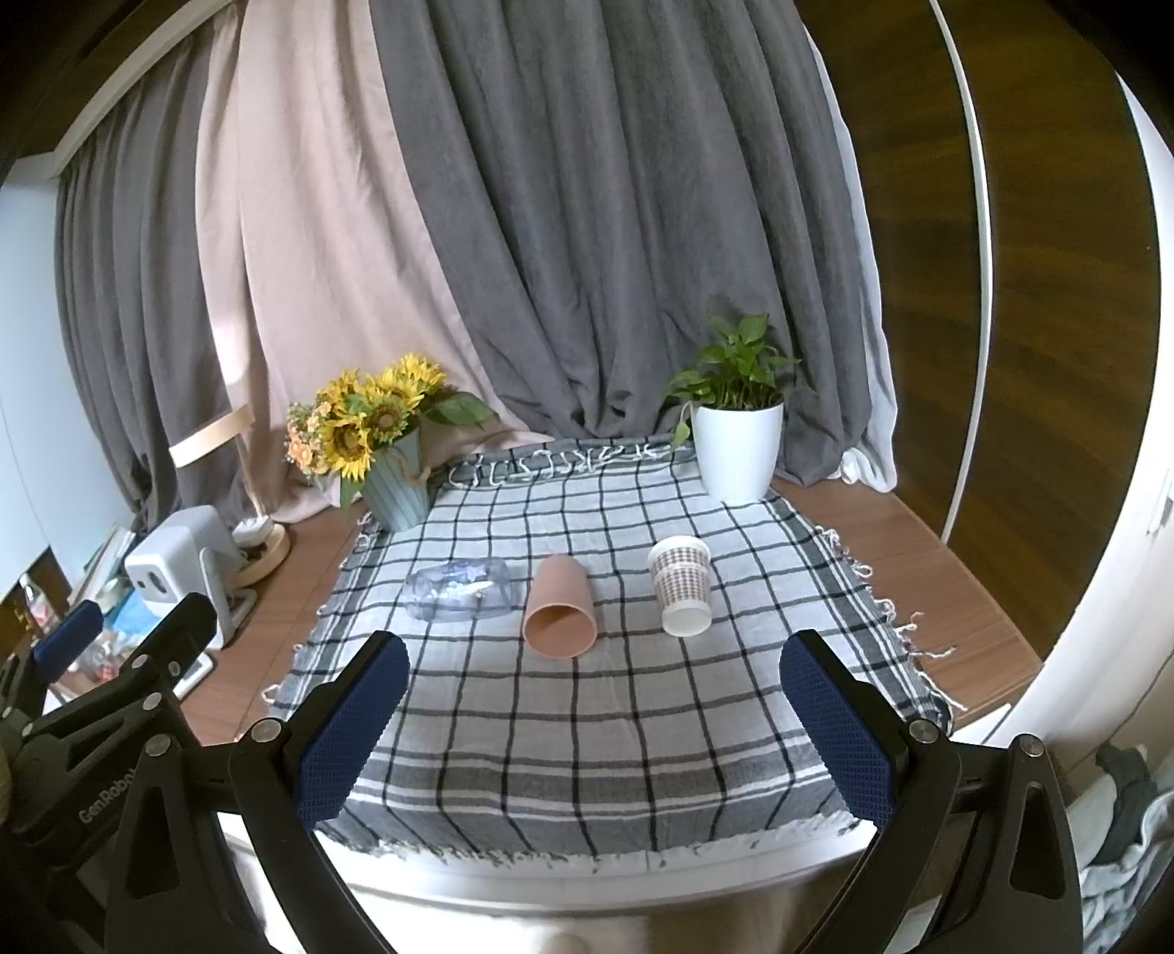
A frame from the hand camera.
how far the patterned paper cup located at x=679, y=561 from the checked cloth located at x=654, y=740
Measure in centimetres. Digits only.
19.0
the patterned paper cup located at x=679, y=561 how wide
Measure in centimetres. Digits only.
6.0
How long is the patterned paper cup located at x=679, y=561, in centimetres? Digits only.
11.0
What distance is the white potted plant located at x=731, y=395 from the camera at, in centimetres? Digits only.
62.6
